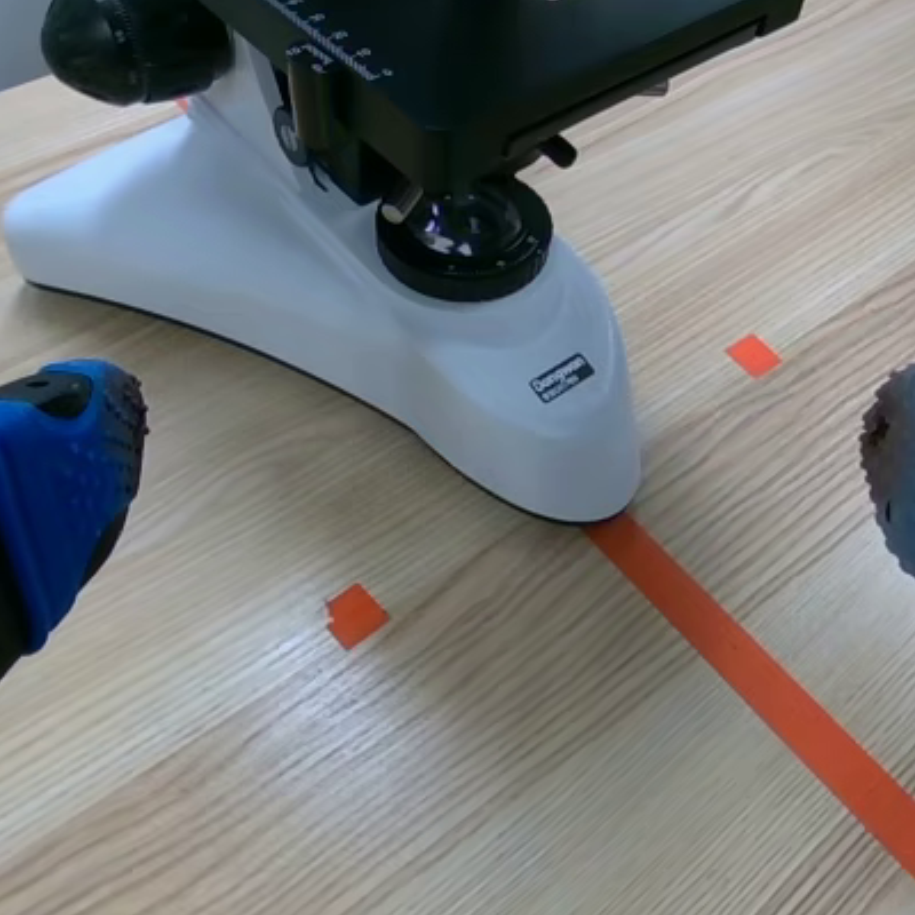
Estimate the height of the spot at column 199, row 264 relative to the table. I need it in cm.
4.6
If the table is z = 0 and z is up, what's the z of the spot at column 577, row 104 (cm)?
17.6
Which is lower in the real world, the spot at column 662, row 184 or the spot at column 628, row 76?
spot at column 662, row 184
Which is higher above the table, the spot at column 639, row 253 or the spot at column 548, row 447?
spot at column 548, row 447
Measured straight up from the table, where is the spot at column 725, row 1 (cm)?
18.5
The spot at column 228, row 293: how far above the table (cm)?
4.1
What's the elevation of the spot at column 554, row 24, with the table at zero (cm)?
18.5
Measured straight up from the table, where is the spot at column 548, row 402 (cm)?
5.5
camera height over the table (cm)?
30.3
